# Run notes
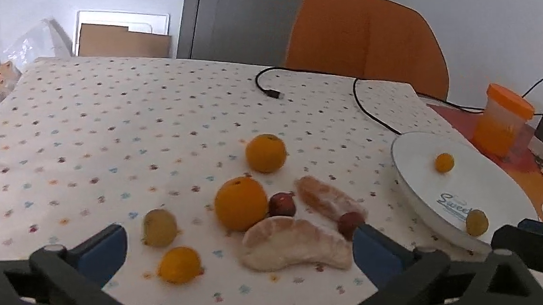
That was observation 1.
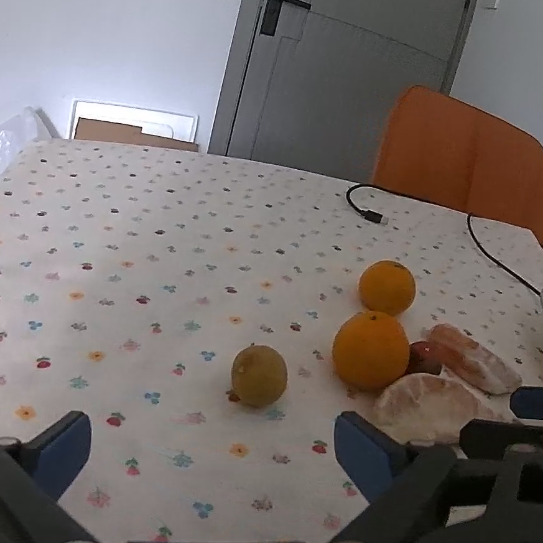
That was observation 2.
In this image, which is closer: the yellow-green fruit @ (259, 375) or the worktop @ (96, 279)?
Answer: the yellow-green fruit
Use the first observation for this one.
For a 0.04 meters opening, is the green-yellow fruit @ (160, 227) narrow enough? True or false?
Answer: true
